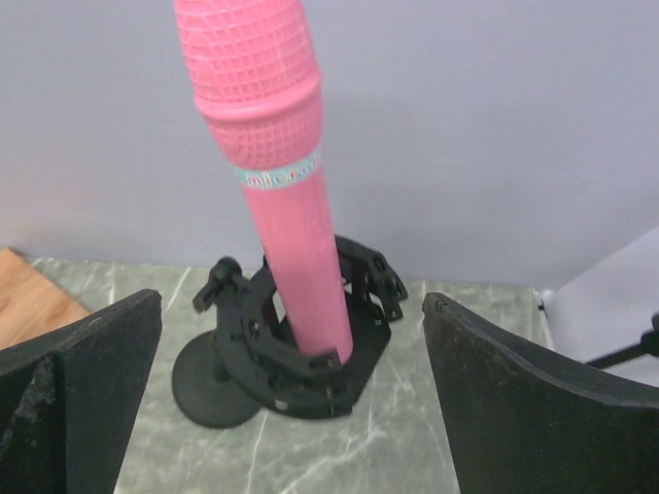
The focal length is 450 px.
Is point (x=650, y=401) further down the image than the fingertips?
yes
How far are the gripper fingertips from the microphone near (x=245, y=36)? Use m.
0.082 m
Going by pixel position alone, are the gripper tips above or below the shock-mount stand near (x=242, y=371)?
above
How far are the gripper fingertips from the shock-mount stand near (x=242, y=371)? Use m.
0.090 m
